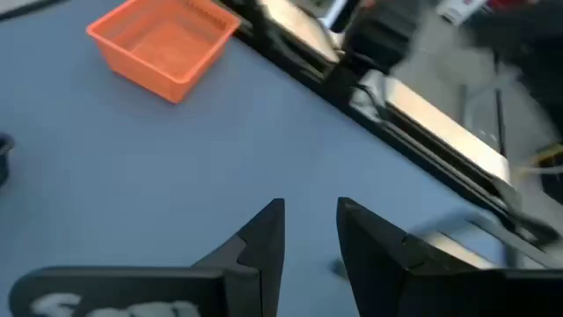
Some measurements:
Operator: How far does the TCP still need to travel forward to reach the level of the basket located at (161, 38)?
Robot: Along the tool axis, the basket located at (161, 38) sits beyond the tool tip by 34.2 cm.
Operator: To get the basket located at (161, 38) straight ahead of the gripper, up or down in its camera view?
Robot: In the camera picture, the jaws need to travel toward the basket located at (161, 38) by going up.
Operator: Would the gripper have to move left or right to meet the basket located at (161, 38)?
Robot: With the gripper as reference, the basket located at (161, 38) sits to the left.
